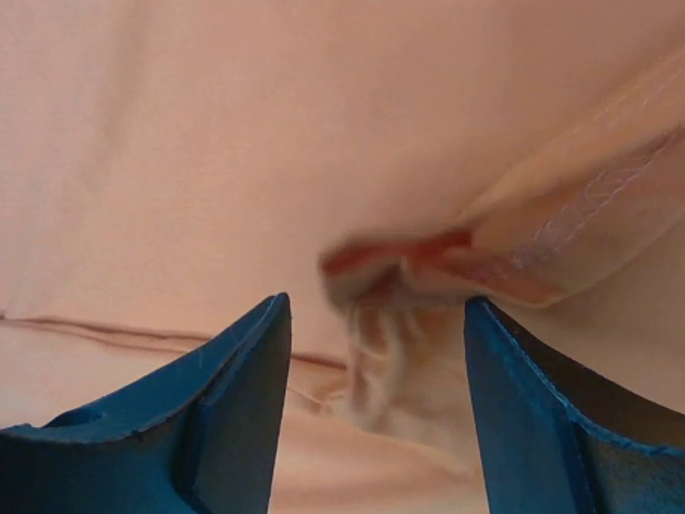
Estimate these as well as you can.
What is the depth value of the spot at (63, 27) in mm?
195
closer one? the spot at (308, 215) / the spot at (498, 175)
spot at (498, 175)
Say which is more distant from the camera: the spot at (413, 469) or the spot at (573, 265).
spot at (413, 469)
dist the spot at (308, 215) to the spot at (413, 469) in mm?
92
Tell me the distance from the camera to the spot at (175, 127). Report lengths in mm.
188
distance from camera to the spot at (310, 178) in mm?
172
